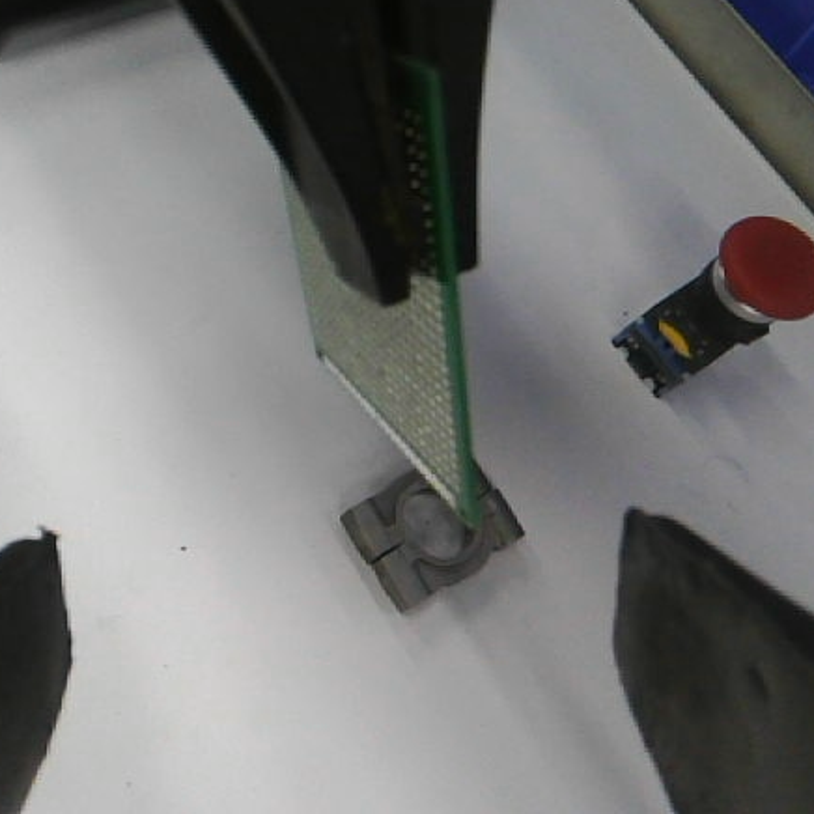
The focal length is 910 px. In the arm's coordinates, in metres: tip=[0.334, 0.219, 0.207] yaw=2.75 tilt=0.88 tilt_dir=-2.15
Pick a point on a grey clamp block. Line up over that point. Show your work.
Grey clamp block: at (402, 529)
Where the gripper would land: (211, 746)
Offset right in the picture ≈ 0.058 m
Offset up in the picture ≈ 0.063 m
Picture right, in the arm's axes = (cos(yaw), sin(yaw)) = (cos(2.75), sin(2.75)) = (-0.924, 0.382)
Picture up, in the arm's axes = (-sin(yaw), cos(yaw)) = (-0.382, -0.924)
Move = offset right · picture right + offset up · picture up = 0.058 · (-0.924, 0.382) + 0.063 · (-0.382, -0.924) = (-0.078, -0.036) m
Target = tip + move = (0.334, 0.219) + (-0.078, -0.036) = (0.256, 0.183) m
Distance to move = √((-0.078)² + (-0.036)²) = 0.086 m
Lined up already (within 0.02 m)? 0.086 ≥ 0.02, so no
